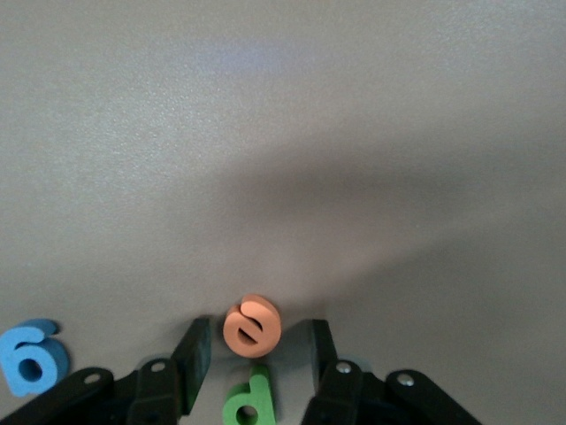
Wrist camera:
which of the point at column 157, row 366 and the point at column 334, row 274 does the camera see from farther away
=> the point at column 334, row 274
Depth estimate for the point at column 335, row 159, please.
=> 0.147 m
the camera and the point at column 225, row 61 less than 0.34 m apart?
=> yes
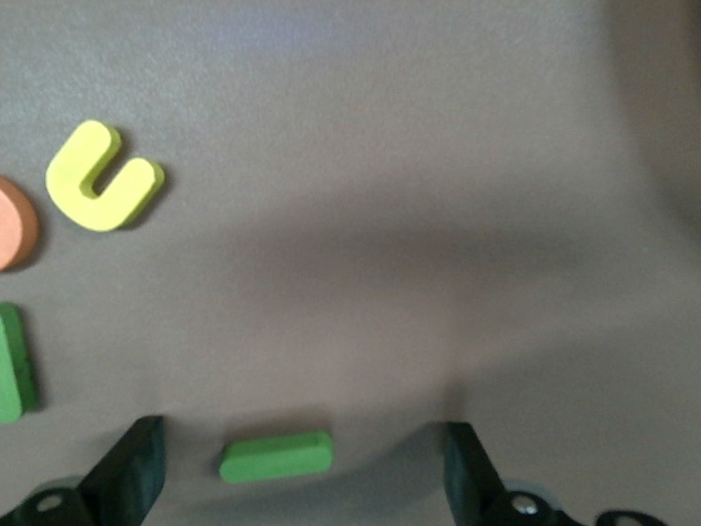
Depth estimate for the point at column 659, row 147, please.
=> 0.140 m
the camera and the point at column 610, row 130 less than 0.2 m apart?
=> yes
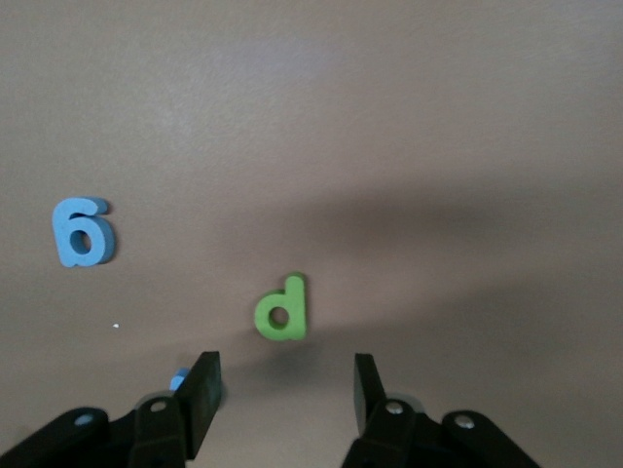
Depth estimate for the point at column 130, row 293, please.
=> 0.190 m
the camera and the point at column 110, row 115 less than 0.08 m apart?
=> no
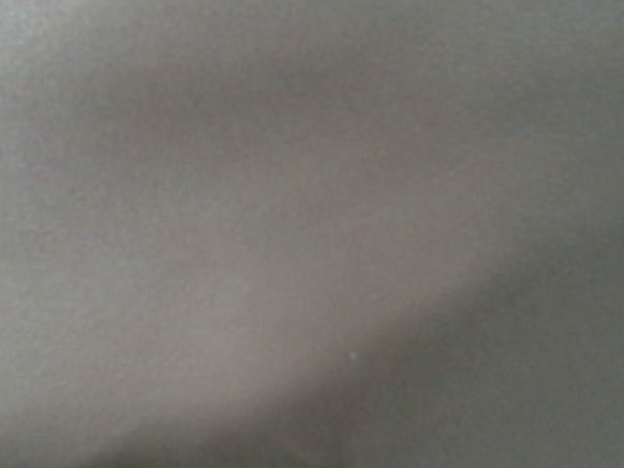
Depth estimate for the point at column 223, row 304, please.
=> 0.148 m
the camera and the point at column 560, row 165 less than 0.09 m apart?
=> no
